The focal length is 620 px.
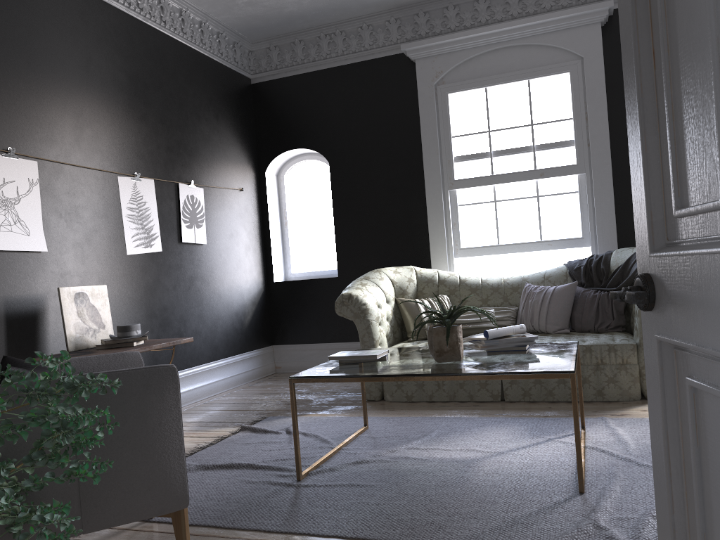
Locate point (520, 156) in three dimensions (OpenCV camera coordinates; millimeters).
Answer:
(1631, -1279, 6329)

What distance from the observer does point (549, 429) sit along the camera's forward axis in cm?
396

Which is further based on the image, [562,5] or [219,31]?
[219,31]

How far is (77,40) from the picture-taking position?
4.88m

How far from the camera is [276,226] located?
760 centimetres

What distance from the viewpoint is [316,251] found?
7609 millimetres

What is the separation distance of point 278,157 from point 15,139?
348 cm

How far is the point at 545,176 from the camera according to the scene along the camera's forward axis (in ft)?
20.4

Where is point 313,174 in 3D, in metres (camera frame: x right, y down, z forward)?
(-0.56, -1.31, 7.58)

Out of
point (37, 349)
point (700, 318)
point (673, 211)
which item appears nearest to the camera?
point (700, 318)

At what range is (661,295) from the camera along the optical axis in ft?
3.99

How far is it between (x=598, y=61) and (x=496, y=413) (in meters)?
3.65

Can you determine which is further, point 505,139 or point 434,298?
point 505,139

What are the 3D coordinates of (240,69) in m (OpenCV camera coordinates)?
(-1.37, -2.46, 7.18)

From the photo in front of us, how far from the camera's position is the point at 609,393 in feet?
15.1

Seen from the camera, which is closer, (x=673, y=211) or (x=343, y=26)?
(x=673, y=211)

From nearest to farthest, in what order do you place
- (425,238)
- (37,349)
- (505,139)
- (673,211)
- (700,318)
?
(700,318) < (673,211) < (37,349) < (505,139) < (425,238)

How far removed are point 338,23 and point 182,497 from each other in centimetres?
592

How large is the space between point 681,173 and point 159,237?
5120 millimetres

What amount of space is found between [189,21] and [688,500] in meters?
6.29

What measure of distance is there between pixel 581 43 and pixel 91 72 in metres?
4.46

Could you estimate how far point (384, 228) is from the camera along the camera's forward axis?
6941 mm

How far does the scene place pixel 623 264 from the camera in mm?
5205
